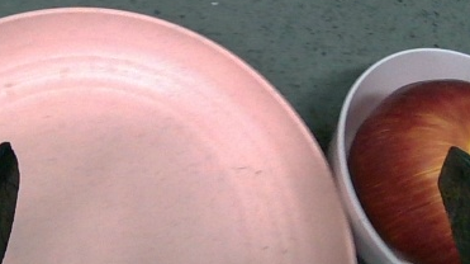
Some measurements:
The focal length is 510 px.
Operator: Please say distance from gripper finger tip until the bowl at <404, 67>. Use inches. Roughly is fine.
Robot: Something like 7 inches.
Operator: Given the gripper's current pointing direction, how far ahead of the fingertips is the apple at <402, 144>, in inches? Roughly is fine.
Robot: Roughly 3 inches.
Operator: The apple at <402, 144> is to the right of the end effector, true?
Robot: Yes.
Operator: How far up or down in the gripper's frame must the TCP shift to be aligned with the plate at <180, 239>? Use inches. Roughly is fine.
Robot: The up/down offset of the plate at <180, 239> from the tool axis, in the gripper's frame, is 4 inches down.
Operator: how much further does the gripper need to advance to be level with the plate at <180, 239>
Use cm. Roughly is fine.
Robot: 8 centimetres.
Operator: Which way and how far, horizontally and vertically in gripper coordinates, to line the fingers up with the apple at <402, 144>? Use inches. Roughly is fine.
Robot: Go 3 inches to the right and 2 inches down.
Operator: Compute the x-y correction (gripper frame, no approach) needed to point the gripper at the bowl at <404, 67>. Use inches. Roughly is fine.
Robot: To line the gripper up with the bowl at <404, 67> in its own frame, it should move 4 inches to the right and 2 inches down.
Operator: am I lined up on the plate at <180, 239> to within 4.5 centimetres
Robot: No.
